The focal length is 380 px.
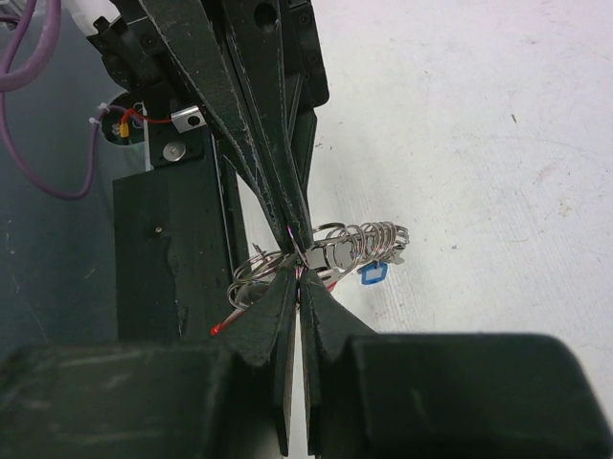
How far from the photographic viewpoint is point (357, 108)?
48.5 cm

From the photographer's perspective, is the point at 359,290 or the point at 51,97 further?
the point at 51,97

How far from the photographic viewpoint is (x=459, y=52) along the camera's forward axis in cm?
49.8

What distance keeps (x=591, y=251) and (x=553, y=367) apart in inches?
17.75

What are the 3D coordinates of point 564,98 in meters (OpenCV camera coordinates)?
(0.318, -0.160, 0.456)

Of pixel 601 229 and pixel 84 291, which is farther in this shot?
pixel 84 291

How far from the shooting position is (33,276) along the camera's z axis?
0.452 metres

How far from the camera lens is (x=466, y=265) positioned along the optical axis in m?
0.398

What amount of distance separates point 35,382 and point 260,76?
0.120 m

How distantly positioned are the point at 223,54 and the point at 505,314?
0.367 metres

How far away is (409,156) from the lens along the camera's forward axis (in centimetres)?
45.2

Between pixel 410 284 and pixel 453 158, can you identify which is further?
pixel 453 158

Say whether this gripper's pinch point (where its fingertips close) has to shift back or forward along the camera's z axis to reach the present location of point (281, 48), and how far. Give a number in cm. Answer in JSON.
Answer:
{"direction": "back", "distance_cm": 1.9}

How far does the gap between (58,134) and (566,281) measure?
65.8 cm

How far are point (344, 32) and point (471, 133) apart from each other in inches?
9.24

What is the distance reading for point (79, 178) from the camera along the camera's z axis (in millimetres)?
496

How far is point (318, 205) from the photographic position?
0.443 meters

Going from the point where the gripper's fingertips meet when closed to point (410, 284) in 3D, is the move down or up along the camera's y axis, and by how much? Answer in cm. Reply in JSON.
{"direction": "down", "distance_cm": 4.1}

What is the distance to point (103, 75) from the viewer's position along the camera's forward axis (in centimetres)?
55.8

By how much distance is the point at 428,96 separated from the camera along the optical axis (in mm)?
479

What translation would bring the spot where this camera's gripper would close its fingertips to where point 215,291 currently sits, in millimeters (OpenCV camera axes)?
(-97, 52, 271)

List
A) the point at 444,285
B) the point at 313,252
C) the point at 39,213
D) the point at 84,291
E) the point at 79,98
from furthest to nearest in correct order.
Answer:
1. the point at 79,98
2. the point at 39,213
3. the point at 84,291
4. the point at 444,285
5. the point at 313,252

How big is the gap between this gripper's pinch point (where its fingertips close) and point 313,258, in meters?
0.014

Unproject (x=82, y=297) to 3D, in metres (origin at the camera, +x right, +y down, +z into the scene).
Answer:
(-0.258, 0.081, 0.435)

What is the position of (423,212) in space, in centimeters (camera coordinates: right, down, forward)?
(13.4, -1.7, 42.4)

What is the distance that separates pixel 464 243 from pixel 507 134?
0.499ft

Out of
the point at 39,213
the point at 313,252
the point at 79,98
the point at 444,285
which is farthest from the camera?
the point at 79,98
